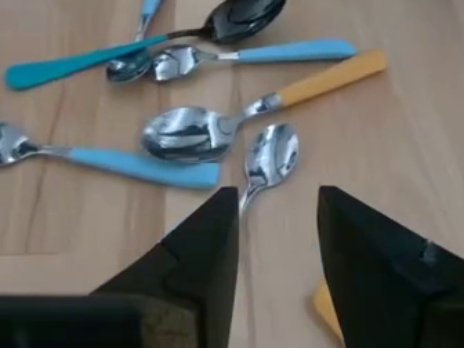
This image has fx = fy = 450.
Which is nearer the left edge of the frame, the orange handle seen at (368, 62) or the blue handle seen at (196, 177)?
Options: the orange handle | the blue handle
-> the blue handle
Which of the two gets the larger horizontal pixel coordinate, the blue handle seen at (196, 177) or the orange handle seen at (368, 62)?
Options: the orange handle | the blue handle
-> the orange handle
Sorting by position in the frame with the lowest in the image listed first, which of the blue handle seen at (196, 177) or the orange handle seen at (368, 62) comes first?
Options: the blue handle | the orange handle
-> the blue handle
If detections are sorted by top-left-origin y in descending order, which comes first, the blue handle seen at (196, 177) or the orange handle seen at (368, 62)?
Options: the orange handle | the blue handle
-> the blue handle
